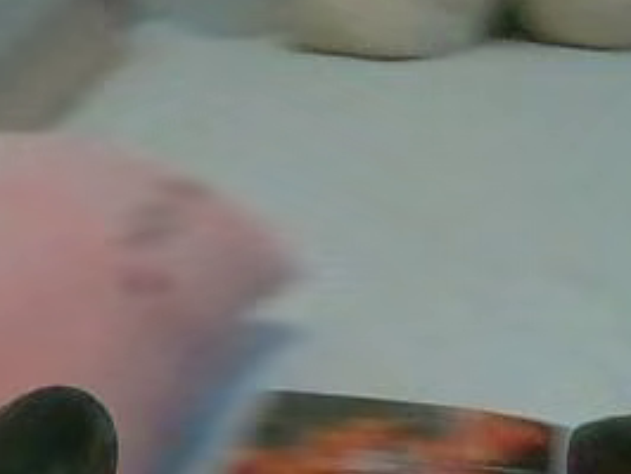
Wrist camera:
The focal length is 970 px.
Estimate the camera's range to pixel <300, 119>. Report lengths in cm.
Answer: 90.5 centimeters
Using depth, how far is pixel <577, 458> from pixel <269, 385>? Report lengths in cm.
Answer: 37.2 centimeters
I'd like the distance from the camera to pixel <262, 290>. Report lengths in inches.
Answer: 19.4 inches
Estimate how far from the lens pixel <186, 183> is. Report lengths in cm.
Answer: 45.9 centimeters
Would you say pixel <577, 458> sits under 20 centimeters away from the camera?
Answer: Yes
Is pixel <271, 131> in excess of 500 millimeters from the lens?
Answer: Yes
